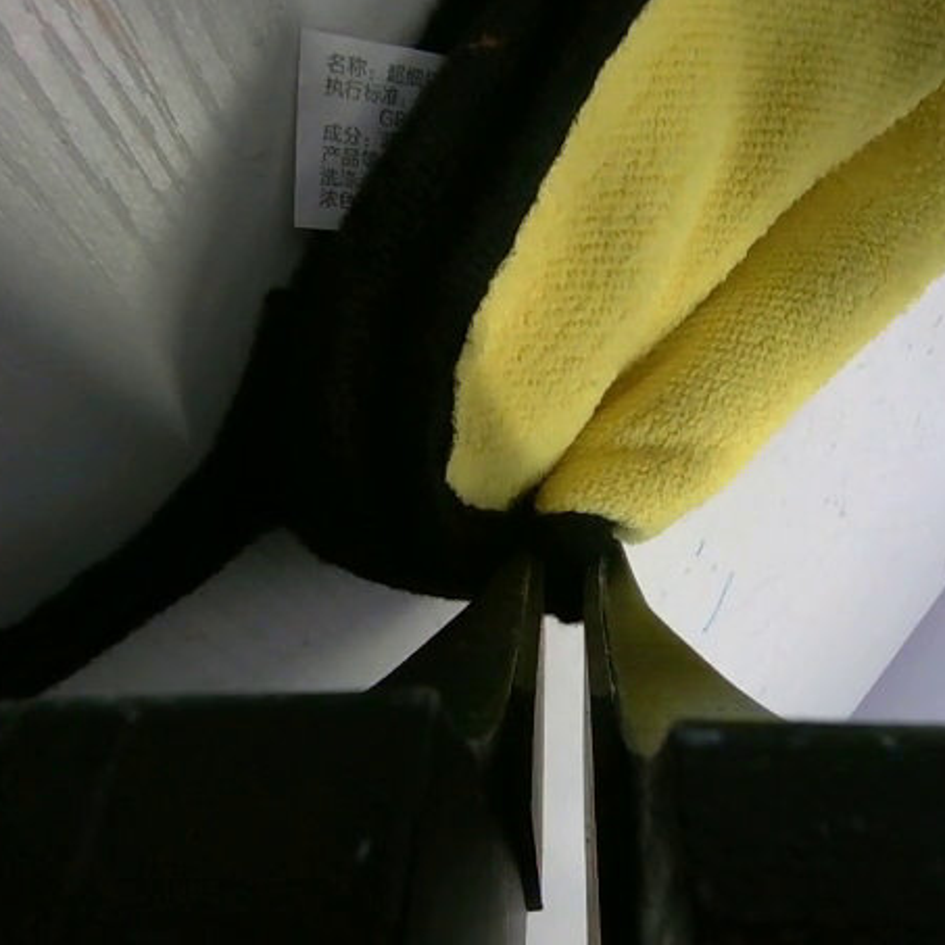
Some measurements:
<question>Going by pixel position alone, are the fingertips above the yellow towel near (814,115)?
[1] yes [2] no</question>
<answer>2</answer>
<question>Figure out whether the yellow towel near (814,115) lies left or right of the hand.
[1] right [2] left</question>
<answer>1</answer>
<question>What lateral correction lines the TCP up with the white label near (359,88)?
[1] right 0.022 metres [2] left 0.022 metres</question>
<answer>2</answer>
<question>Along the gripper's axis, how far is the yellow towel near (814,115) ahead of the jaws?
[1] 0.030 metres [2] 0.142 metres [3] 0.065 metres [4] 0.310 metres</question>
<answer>1</answer>
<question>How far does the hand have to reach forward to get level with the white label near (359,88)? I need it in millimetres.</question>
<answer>7 millimetres.</answer>
